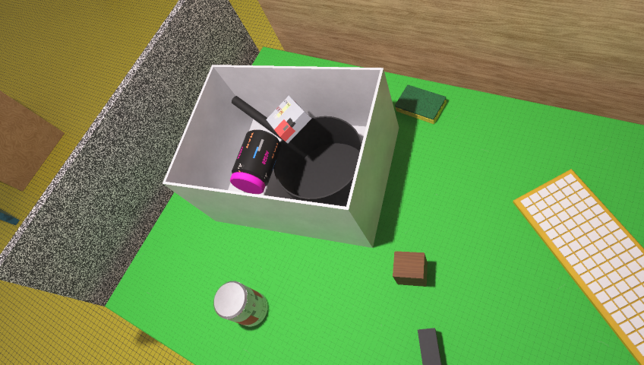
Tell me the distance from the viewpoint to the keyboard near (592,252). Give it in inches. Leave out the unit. 31.7
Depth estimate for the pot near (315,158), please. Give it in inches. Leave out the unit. 42.4
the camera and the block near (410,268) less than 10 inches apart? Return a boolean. False
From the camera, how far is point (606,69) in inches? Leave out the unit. 35.7
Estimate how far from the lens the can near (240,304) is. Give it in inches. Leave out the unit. 33.8
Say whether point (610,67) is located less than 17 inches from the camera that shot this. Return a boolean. False
